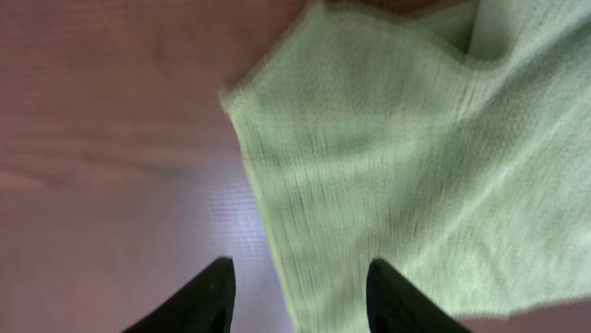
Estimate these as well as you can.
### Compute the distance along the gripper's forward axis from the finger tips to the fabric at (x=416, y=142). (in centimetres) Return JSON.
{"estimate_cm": 9.8}

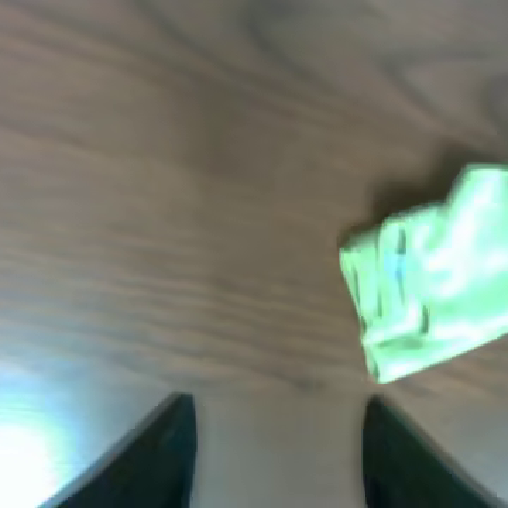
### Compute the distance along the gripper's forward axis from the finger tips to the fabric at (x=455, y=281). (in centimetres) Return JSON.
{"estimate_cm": 20.4}

